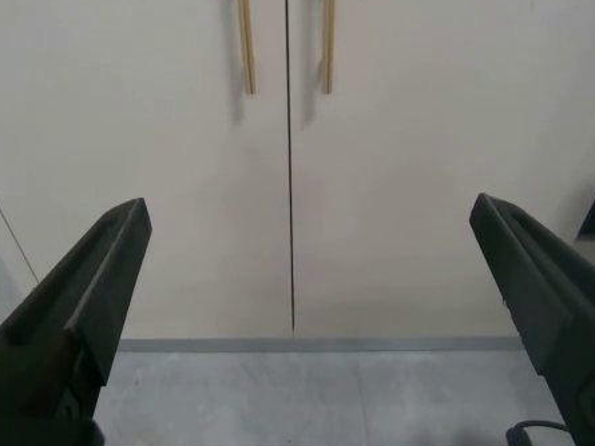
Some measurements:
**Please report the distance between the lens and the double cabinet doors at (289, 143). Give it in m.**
~0.522 meters.

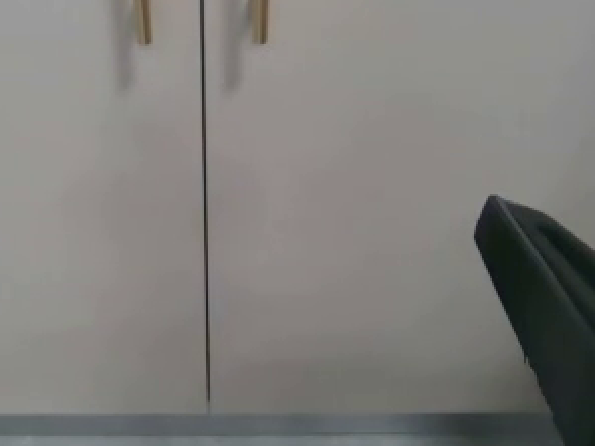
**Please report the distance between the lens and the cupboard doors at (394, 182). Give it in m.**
~0.573 meters.

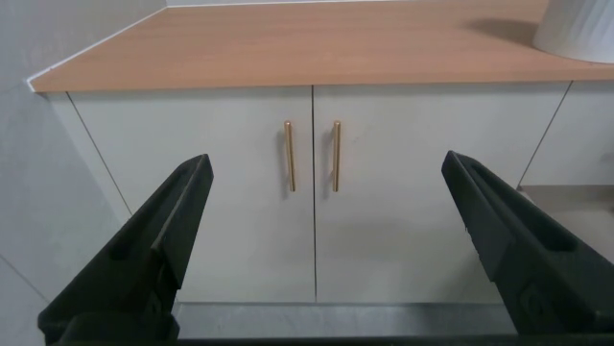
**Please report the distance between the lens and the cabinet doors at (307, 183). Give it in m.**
~0.602 meters.

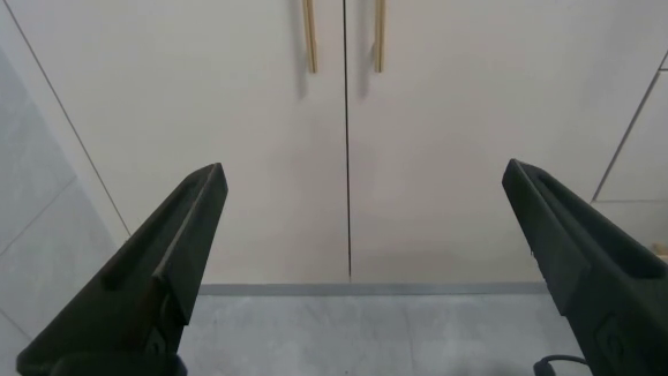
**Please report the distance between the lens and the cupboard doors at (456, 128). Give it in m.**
~0.525 meters.

